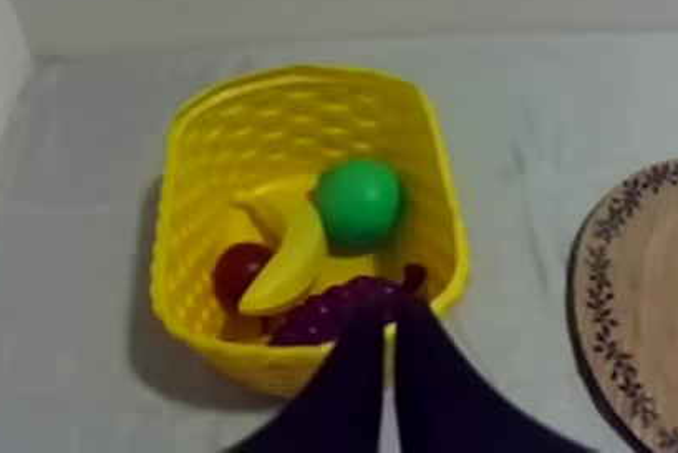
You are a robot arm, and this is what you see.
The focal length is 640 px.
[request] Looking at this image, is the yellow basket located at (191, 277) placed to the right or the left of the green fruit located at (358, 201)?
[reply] Left.
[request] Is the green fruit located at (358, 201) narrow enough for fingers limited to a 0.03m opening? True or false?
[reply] False.
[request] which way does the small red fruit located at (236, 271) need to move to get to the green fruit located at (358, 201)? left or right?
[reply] Right.
